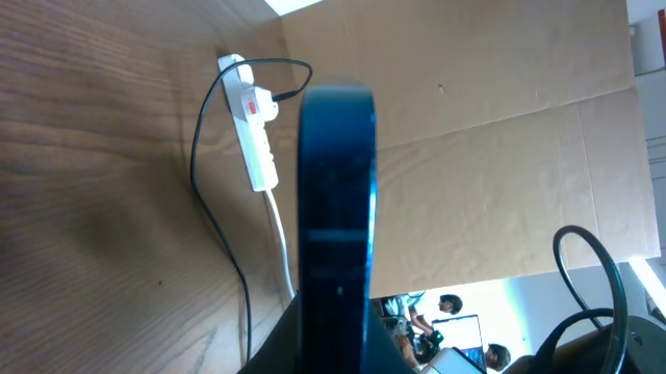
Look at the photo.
[INFO] the cardboard wall @ (489, 156) farther than the dark blue slab @ (335, 209) by (inches): 31.4
[INFO] point (292, 260) compared to point (626, 79), nearer: point (292, 260)
[INFO] nearer the camera, point (476, 121) or point (266, 184): point (266, 184)
[INFO] farther from viewpoint point (46, 251) vs point (437, 231): point (437, 231)
